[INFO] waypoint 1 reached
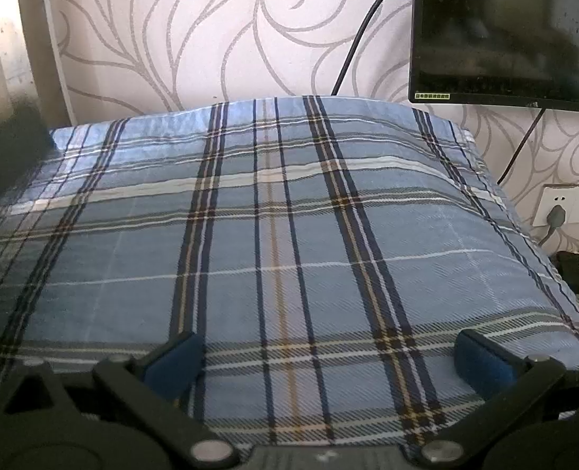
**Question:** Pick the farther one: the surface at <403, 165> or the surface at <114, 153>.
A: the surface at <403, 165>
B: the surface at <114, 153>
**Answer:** B

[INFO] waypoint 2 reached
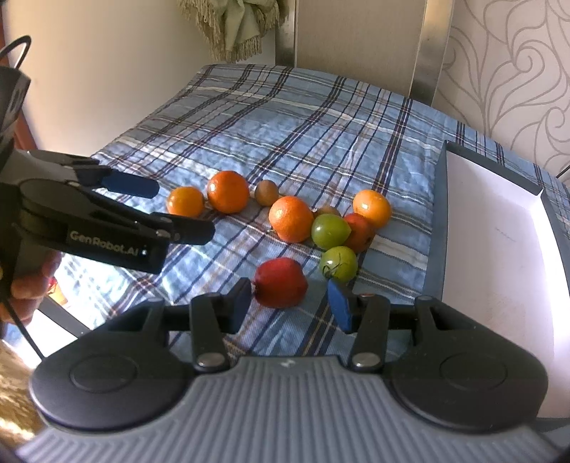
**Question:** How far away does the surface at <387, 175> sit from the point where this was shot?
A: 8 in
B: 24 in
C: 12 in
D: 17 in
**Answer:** C

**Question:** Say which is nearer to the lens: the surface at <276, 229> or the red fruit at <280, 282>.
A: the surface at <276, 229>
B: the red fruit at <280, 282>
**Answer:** B

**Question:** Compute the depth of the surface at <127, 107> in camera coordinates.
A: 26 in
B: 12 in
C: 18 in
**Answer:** C

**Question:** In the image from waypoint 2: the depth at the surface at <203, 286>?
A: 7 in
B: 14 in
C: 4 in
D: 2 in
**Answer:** A

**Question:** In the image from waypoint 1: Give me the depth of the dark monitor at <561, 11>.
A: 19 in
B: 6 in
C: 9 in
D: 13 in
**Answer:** D

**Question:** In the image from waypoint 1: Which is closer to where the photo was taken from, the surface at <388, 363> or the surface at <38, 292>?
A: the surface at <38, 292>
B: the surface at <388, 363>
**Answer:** B

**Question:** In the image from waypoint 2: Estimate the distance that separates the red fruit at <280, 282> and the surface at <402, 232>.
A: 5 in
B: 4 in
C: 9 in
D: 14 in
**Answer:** A

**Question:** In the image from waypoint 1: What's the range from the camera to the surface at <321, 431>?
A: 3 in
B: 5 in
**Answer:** B

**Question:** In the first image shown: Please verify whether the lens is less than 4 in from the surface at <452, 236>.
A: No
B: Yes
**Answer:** A

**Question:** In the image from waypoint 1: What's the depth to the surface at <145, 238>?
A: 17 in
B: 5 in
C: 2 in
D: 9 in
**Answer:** D

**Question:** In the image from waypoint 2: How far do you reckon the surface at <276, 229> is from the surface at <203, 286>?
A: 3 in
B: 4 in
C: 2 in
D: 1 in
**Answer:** A

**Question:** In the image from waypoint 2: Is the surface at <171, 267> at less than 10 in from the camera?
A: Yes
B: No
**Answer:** A

